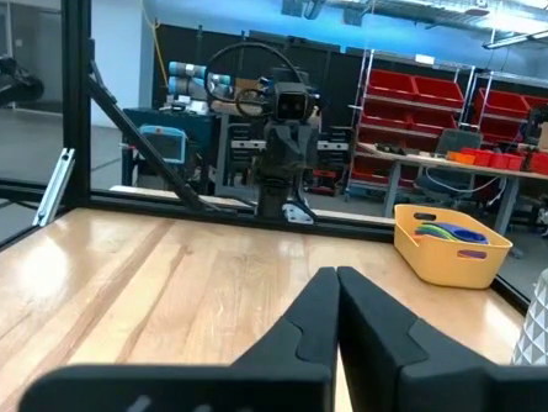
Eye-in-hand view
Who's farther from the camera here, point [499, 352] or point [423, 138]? point [423, 138]
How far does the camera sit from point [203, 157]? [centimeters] roughly 281.8cm
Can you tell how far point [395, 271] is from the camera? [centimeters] roughly 63.5cm
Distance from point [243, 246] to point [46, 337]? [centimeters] roughly 33.2cm
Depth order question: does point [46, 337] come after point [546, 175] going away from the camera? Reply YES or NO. NO
